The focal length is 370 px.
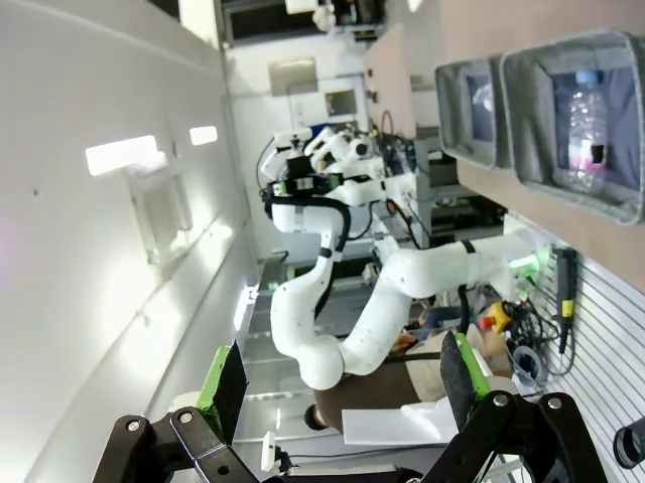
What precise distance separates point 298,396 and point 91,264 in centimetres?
266.1

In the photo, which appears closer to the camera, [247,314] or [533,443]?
[533,443]

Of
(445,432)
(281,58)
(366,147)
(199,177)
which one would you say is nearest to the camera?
(445,432)

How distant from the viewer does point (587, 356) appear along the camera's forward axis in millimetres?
654

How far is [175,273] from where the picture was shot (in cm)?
299.5

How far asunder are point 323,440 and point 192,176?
3.03m

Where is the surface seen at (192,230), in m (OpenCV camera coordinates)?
(-1.276, -0.207, 3.552)

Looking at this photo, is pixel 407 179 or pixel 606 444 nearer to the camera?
pixel 606 444

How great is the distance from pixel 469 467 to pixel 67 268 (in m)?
2.07

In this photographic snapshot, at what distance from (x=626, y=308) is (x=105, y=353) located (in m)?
2.29

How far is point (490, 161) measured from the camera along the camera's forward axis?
71.2 cm

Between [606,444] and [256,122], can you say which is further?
[256,122]

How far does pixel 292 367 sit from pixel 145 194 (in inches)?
100.97

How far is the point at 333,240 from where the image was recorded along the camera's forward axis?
900 millimetres

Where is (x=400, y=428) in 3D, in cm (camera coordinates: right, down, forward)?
(24.2, 53.4, 101.1)

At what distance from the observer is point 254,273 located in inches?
231.13

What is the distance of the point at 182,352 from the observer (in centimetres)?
283.5

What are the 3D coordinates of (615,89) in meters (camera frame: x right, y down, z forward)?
(0.384, -0.212, 0.332)

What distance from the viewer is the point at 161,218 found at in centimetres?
290.9

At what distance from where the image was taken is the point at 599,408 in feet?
1.95

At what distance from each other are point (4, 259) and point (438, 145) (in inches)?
87.08

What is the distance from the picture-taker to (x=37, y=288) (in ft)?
4.53

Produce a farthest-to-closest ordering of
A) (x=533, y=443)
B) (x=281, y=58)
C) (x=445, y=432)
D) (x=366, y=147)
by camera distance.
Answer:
(x=281, y=58)
(x=366, y=147)
(x=445, y=432)
(x=533, y=443)
